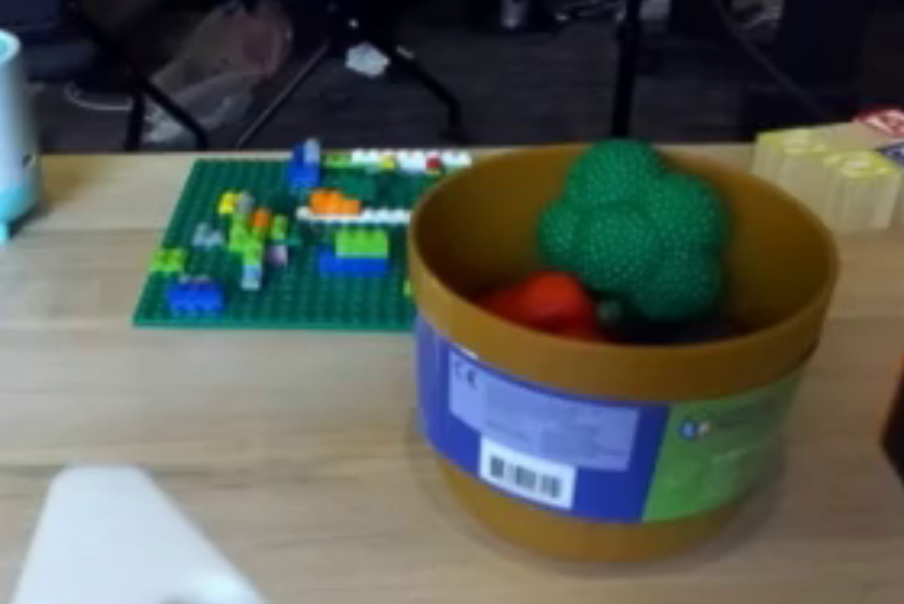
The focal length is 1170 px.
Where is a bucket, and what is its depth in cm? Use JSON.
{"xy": [605, 444], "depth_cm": 36.7}
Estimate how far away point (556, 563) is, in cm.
41.2
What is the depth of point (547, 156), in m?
0.448
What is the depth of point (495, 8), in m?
3.174
